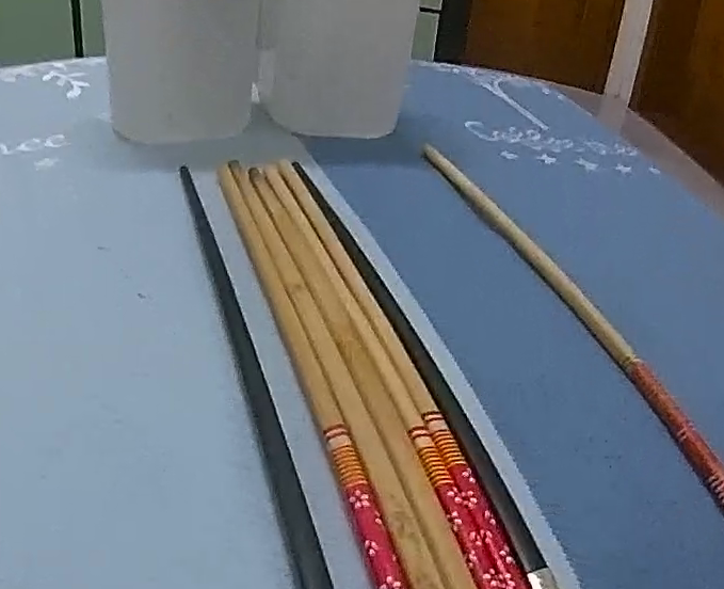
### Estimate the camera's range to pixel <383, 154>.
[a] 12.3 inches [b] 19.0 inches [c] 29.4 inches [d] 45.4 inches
a

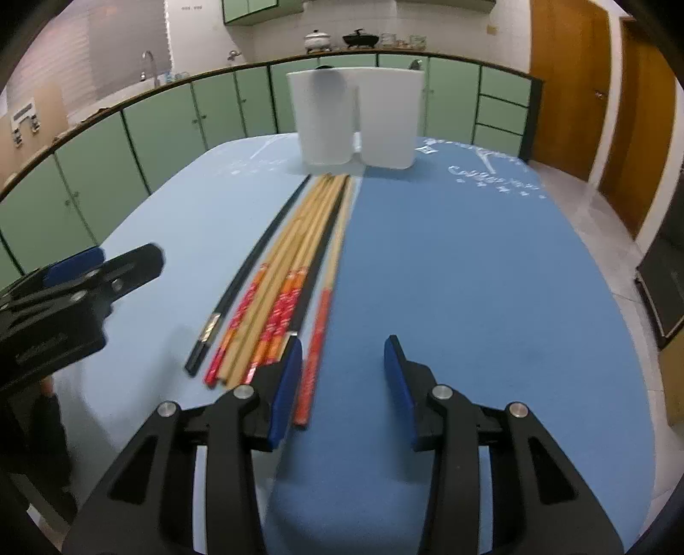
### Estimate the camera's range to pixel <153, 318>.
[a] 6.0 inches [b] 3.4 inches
a

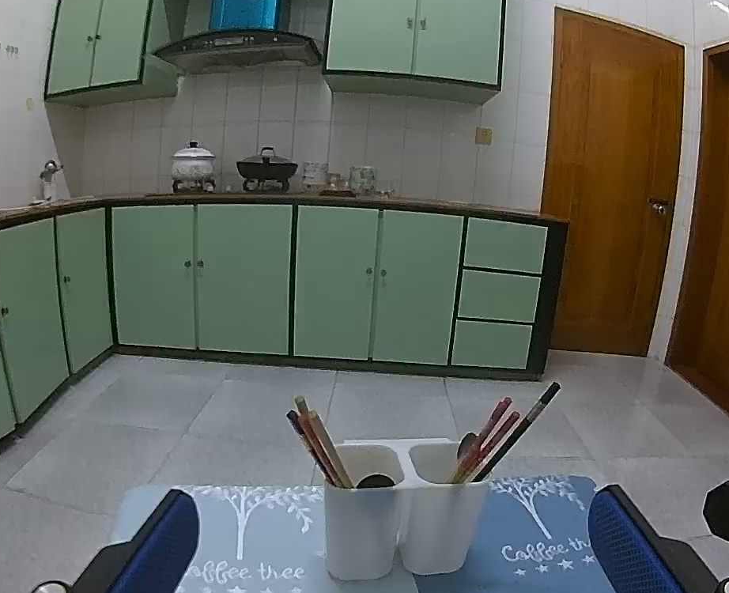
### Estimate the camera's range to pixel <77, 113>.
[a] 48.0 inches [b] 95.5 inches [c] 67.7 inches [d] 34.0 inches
b

